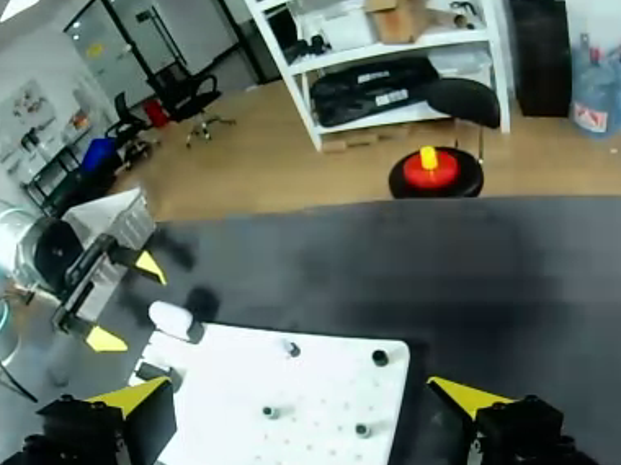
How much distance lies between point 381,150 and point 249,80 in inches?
108.79

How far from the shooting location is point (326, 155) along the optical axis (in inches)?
81.62

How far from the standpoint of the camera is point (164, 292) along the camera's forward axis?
0.449 m

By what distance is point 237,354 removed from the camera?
1.045ft

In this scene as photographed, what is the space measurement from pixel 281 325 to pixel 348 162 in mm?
1685

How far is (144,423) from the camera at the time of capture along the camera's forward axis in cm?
7.6

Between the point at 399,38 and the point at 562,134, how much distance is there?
99.5 centimetres

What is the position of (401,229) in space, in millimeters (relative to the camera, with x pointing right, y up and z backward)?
(99, 4, -370)

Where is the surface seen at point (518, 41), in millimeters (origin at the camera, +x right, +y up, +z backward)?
(1080, 1038, -1375)

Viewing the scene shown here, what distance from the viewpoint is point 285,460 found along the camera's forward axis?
0.225 metres

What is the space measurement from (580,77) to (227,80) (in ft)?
12.526

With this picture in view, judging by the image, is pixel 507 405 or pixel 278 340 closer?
pixel 507 405

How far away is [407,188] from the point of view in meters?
1.044

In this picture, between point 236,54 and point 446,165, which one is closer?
point 446,165

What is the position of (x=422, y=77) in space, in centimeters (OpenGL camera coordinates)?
(61.6, 87.8, -172.6)

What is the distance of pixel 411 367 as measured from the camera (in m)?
0.255

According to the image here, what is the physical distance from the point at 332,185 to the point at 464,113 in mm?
934

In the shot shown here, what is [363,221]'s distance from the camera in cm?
40.1

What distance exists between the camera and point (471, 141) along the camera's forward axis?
1682 mm

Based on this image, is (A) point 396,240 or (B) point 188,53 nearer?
(A) point 396,240

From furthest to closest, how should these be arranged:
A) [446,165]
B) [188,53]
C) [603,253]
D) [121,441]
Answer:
[188,53]
[446,165]
[603,253]
[121,441]

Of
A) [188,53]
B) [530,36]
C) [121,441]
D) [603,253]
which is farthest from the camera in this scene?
[188,53]

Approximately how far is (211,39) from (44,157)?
238.9cm
